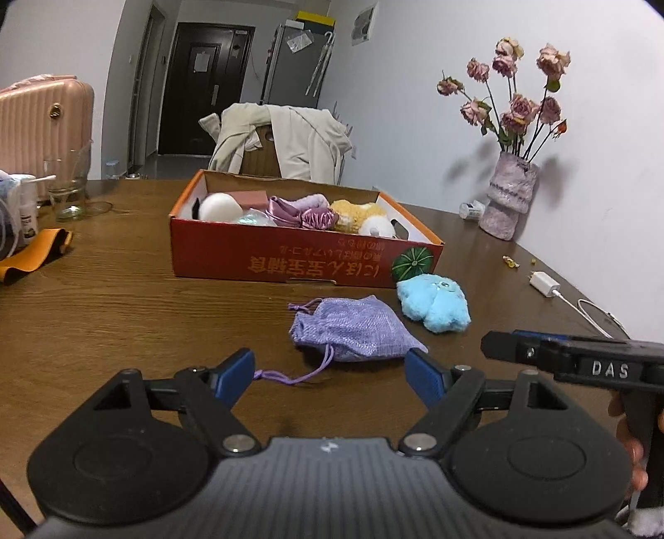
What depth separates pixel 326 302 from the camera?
276mm

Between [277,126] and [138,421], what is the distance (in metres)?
1.206

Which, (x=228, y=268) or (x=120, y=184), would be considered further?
(x=120, y=184)

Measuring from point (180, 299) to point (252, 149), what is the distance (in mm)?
971

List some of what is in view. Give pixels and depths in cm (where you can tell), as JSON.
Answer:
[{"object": "jacket", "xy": [286, 141], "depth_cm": 111.2}, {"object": "orange strap", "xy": [35, 253]}, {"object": "red cardboard box", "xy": [291, 257], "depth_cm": 33.4}, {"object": "purple drawstring pouch", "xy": [353, 332], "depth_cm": 25.2}, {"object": "glass", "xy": [69, 187]}, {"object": "light blue plush toy", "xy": [434, 301], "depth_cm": 33.7}]

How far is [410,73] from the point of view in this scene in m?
1.302

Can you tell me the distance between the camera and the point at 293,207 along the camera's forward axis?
43.0 cm

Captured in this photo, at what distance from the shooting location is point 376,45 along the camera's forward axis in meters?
1.622

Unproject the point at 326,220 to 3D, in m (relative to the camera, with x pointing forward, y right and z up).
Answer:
(0.438, -0.007, 0.080)

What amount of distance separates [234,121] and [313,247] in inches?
38.00

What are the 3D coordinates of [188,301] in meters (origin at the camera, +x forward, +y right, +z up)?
(0.287, -0.142, -0.025)

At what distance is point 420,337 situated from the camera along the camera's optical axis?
0.318 m

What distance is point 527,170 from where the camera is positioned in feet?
2.187

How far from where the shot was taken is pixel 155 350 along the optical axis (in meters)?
0.222

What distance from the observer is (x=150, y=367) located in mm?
207

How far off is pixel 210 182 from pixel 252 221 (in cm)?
19.8

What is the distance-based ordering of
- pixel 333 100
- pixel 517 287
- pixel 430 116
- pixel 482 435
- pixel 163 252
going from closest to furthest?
pixel 482 435
pixel 163 252
pixel 517 287
pixel 430 116
pixel 333 100

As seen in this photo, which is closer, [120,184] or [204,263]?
[204,263]
